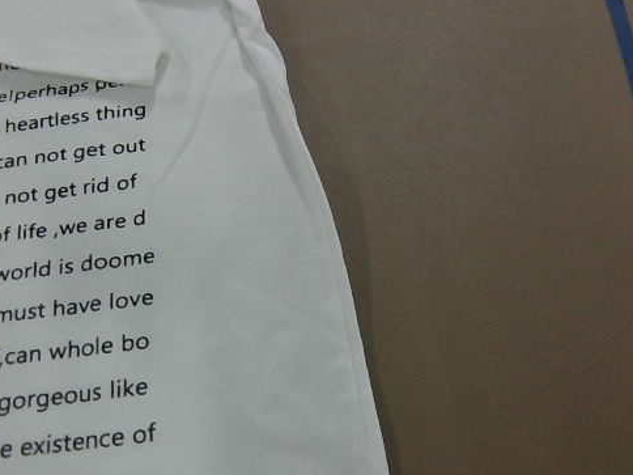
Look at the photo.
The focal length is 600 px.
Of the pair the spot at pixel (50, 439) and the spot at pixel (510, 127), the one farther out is the spot at pixel (510, 127).
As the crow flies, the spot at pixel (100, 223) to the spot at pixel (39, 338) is 6.7 centimeters.
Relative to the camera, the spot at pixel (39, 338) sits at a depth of 30.6 centimeters.
